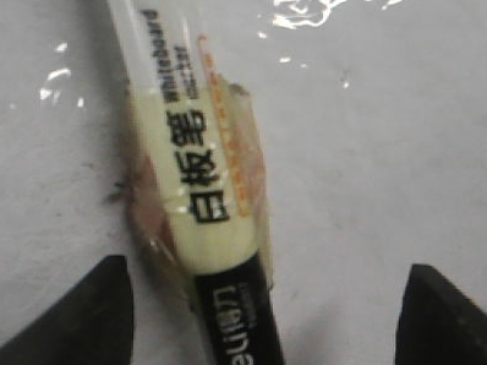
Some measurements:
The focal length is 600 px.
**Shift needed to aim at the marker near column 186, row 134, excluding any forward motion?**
Left by 0.013 metres / up by 0.036 metres

